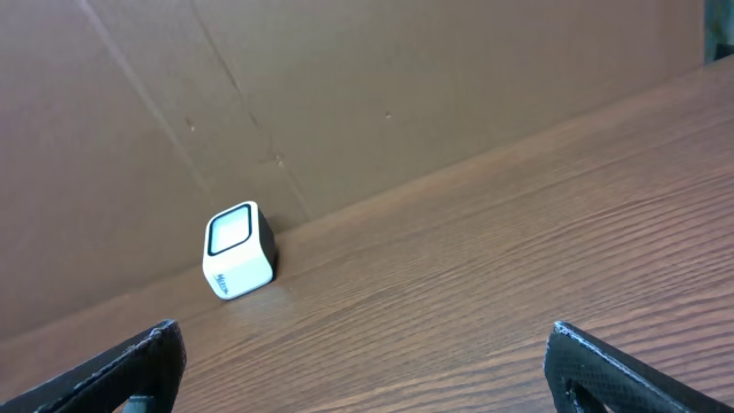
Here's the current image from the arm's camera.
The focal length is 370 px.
Pixel 482,160 has a depth from the camera of 59.1 cm.
Along the camera's viewing axis, pixel 538,294 is 32.3 cm out.
The image puts pixel 231,272 at a depth of 51.1 cm.
